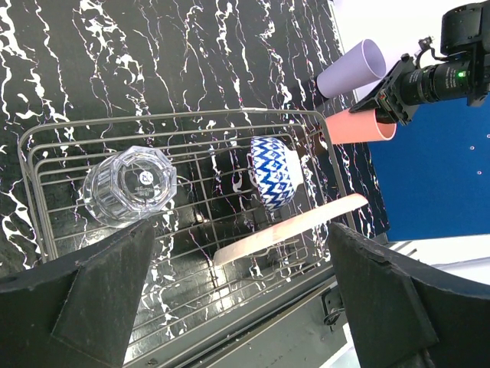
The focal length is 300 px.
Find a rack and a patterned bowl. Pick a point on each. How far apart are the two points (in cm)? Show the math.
Rack: pixel (215, 210), depth: about 45.6 cm
Patterned bowl: pixel (278, 172), depth: about 39.1 cm
Difference across the image: about 10.4 cm
Depth difference = 45.6 - 39.1 = 6.5 cm
Total distance = sqrt(difference across the image^2 + depth difference^2) = sqrt(10.4^2 + 6.5^2) = 12.3 cm
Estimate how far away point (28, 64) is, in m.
0.34
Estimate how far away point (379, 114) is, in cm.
54.0
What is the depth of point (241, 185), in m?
0.49
